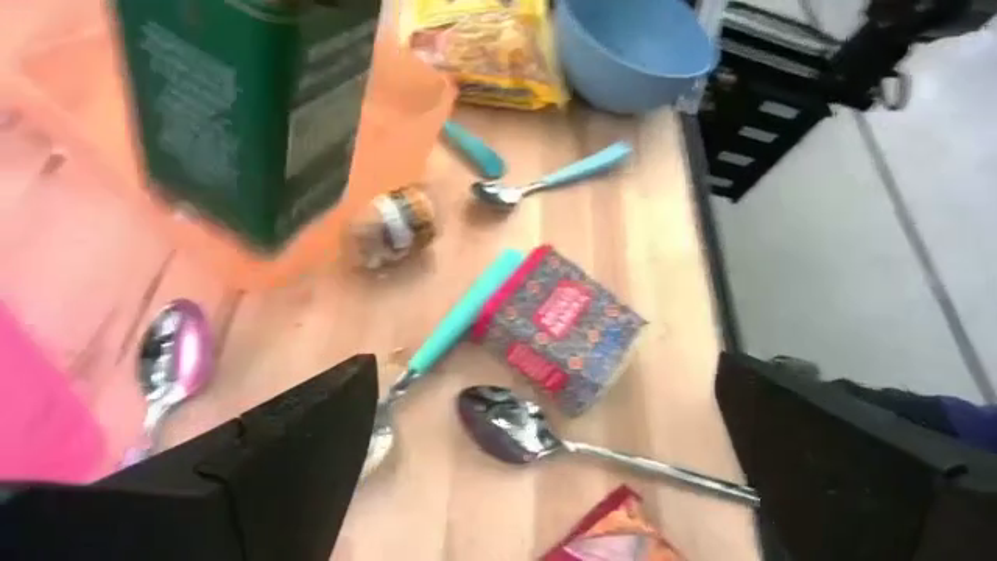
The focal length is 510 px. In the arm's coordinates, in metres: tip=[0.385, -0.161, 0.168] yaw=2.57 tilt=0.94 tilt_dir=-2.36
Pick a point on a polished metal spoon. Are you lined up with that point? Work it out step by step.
Polished metal spoon: at (178, 352)
Going straight down, the gripper lands at: (422, 504)
Gap right in the picture ≈ -0.129 m
Gap up in the picture ≈ 0.061 m
Picture right, in the arm's axes = (cos(yaw), sin(yaw)) = (cos(2.57), sin(2.57)) = (-0.841, 0.541)
Picture up, in the arm's axes = (-sin(yaw), cos(yaw)) = (-0.541, -0.841)
Move = gap right × picture right + gap up × picture up = -0.129 × (-0.841, 0.541) + 0.061 × (-0.541, -0.841) = (0.075, -0.121) m
Goal = tip + move = (0.385, -0.161) + (0.075, -0.121) = (0.460, -0.282) m
Length of the move = √(0.075² + (-0.121)²) = 0.142 m
Lined up (within 0.02 m)? 0.142 ≥ 0.02, so no
